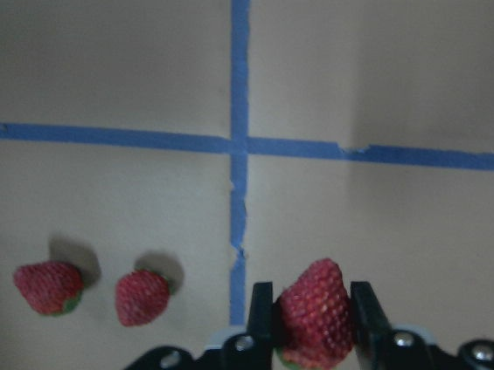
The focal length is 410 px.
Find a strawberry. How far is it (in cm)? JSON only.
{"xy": [51, 284], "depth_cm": 23.4}
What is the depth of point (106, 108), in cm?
22.4
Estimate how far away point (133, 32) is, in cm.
21.1
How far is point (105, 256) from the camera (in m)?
0.252
